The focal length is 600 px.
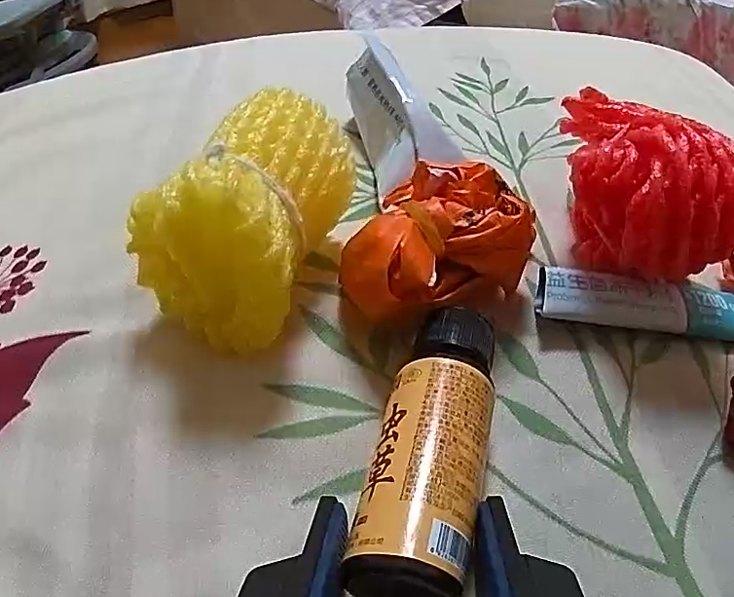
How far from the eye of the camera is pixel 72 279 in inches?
7.28

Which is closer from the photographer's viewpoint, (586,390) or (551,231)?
(586,390)

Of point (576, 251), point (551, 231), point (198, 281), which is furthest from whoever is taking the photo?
point (551, 231)

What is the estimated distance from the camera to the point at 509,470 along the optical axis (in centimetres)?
13.1

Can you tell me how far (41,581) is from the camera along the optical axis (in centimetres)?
11.1

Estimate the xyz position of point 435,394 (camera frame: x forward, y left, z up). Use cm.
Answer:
(12.2, -1.4, -2.0)

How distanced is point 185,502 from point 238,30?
1.483m

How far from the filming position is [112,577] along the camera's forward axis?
0.113 metres

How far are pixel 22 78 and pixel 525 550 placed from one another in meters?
2.414

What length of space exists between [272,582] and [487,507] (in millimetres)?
44

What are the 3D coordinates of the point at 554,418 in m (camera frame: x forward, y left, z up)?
(0.141, -0.046, -0.029)

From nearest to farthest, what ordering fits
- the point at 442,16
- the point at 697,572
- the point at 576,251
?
the point at 697,572, the point at 576,251, the point at 442,16

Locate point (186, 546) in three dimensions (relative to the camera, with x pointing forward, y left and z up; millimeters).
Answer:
(119, 40, -53)

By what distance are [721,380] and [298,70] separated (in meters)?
0.249

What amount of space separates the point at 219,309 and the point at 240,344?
1.1cm

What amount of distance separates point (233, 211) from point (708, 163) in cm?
11.4

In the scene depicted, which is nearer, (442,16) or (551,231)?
(551,231)

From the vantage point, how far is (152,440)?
0.140 metres

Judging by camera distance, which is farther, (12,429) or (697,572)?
(12,429)

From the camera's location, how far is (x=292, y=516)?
125mm

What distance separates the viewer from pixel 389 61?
0.220 m

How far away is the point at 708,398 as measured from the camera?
0.145 metres

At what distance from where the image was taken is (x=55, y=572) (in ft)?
0.372
